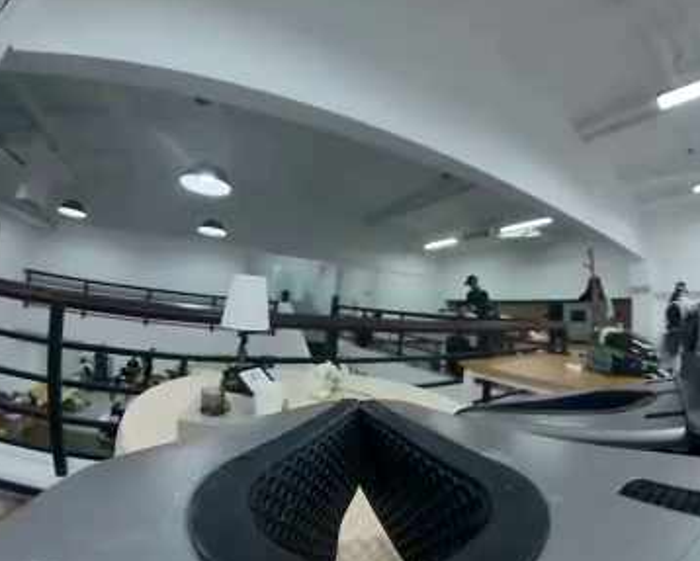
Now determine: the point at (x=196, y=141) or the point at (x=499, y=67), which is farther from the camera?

the point at (x=196, y=141)

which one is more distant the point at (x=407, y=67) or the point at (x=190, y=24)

the point at (x=407, y=67)

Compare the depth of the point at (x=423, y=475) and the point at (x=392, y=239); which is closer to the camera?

the point at (x=423, y=475)

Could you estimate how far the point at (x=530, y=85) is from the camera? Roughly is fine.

approximately 2.6 m

